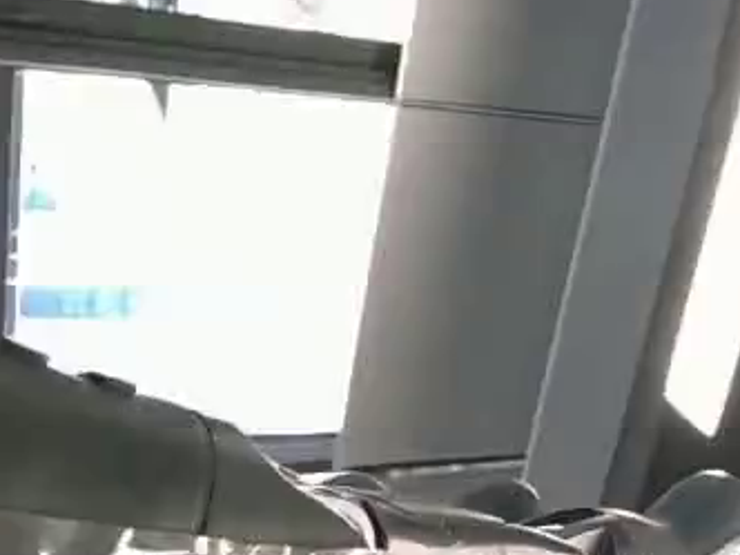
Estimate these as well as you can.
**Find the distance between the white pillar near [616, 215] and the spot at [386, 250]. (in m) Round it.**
approx. 0.8m

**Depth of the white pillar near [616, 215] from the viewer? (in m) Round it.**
approx. 3.3m

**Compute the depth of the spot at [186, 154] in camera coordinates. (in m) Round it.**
approx. 3.1m

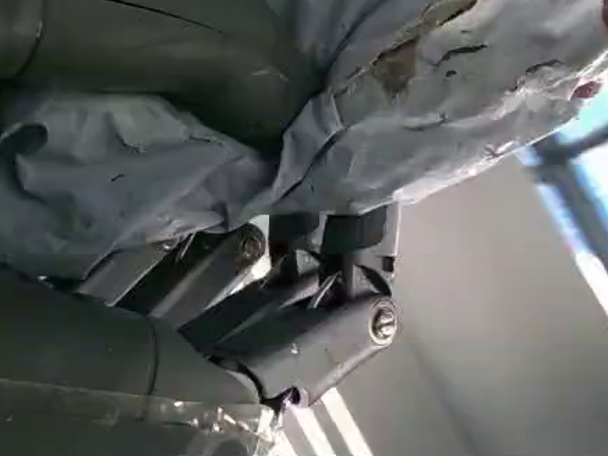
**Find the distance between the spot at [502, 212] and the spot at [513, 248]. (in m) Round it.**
approx. 0.2m

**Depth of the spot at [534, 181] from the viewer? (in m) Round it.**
approx. 3.1m

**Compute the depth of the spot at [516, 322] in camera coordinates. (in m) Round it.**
approx. 3.4m

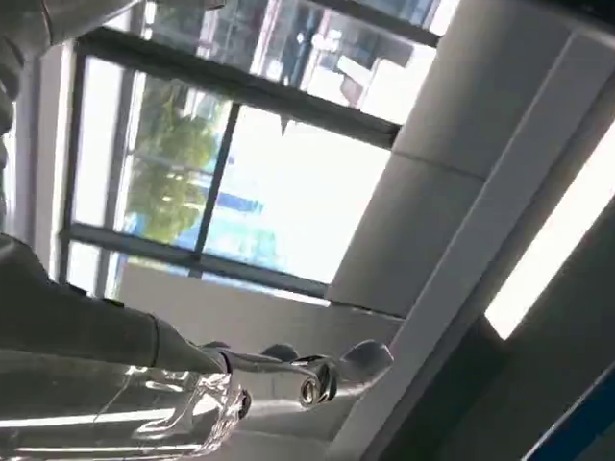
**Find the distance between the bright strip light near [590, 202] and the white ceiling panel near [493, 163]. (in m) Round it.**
approx. 1.3m

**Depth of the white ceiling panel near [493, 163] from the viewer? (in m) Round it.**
approx. 3.1m

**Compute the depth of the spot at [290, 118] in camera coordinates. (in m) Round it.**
approx. 2.9m

